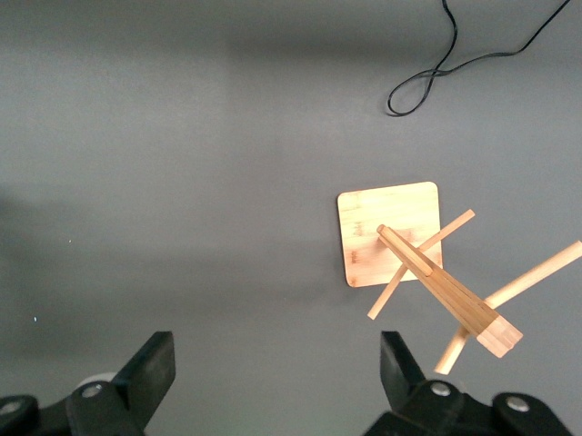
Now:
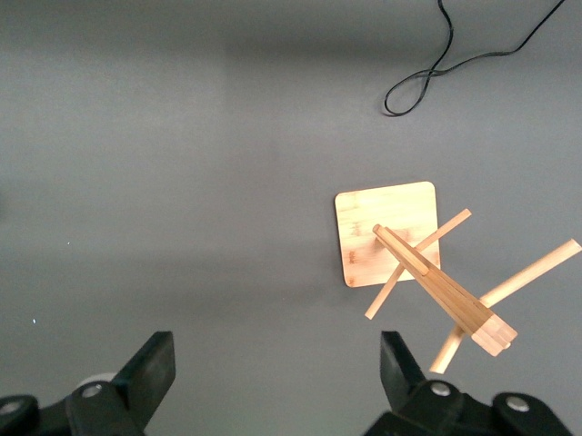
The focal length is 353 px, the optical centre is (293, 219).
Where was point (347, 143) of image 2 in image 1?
[350, 143]
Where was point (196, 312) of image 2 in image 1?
[198, 311]
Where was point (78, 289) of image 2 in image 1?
[80, 287]
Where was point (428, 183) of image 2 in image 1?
[431, 184]
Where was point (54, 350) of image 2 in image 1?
[55, 348]
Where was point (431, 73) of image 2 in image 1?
[435, 73]
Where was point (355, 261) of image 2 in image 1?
[357, 260]
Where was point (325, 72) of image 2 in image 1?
[328, 71]
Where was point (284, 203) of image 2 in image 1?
[286, 202]
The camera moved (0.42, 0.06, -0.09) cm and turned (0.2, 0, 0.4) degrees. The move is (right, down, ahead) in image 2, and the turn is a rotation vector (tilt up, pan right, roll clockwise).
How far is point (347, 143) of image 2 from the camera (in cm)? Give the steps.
In image 1: (350, 143)
Lens distortion: small
With the camera's turn undone = (350, 143) rotated by (-0.2, 0, -0.4) degrees = (349, 144)
Disparity in x = 349 - 347 = 2 px, too small to triangulate
Depth by eye ≈ 56.1 cm
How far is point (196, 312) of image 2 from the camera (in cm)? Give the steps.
In image 1: (198, 311)
Lens distortion: small
With the camera's turn undone = (198, 311) rotated by (-0.2, 0, -0.4) degrees = (199, 313)
Disparity in x = 199 - 196 = 3 px, too small to triangulate
Depth by eye ≈ 61.0 cm
